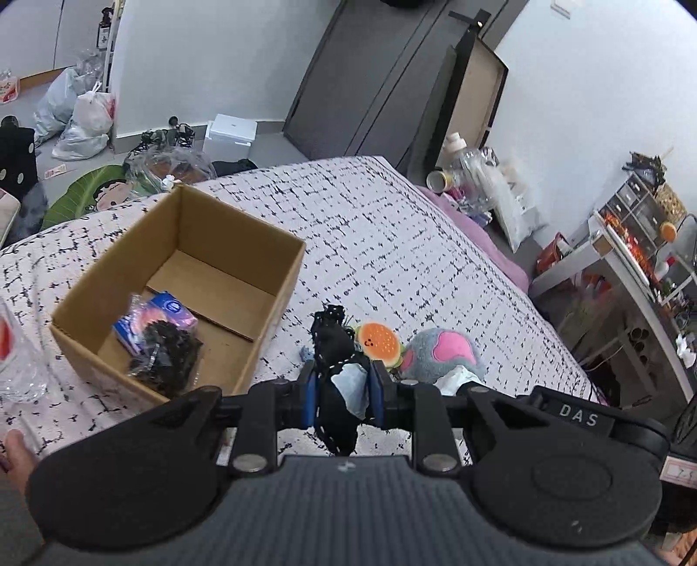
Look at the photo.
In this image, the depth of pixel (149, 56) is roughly eighty centimetres.
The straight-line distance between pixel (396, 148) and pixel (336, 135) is thirty-three centimetres.
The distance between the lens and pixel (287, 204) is forty-eight centimetres.
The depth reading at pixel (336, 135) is one hundred forty centimetres.
